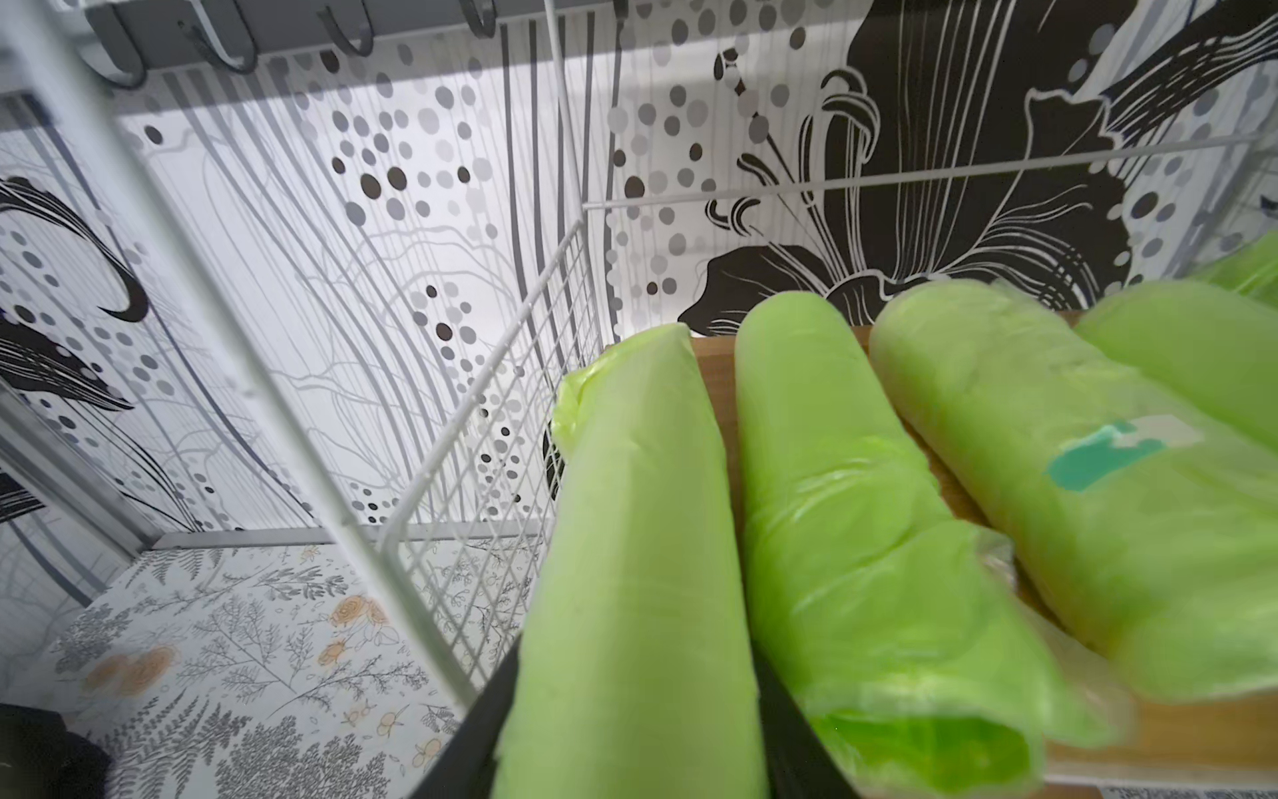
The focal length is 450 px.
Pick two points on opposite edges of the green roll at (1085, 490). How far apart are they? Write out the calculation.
Real size ≈ 5.7 cm
Endpoints: (1031, 576), (1154, 382)
Apparent size = √((1154 − 1031)² + (576 − 382)²) = 230 px
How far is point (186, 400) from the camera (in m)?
0.447
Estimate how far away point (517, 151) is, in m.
0.313
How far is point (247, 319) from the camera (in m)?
0.395
